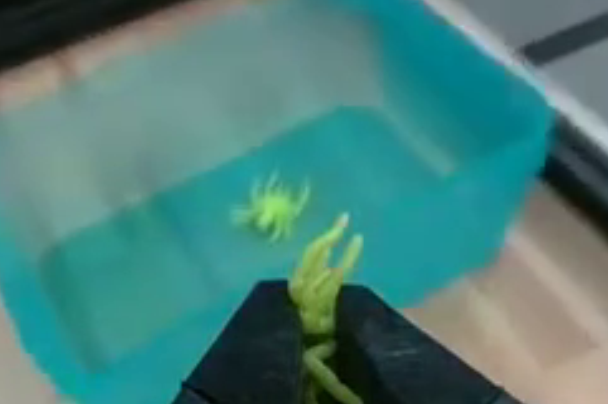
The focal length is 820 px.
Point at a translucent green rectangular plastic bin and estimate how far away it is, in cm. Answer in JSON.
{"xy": [326, 87], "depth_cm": 37.6}
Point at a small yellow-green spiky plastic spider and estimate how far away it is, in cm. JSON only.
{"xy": [271, 210], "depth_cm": 33.3}
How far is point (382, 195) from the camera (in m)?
0.335
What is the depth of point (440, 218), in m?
0.265
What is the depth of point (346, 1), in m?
0.347
